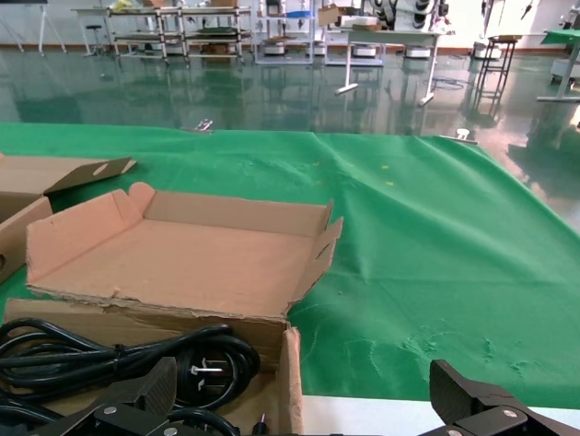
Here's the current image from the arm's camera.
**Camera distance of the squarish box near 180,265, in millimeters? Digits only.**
349

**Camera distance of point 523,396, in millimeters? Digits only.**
250

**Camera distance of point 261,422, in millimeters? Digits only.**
232

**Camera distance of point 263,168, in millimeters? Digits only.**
577

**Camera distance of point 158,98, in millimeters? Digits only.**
3507

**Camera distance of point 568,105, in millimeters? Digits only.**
3066

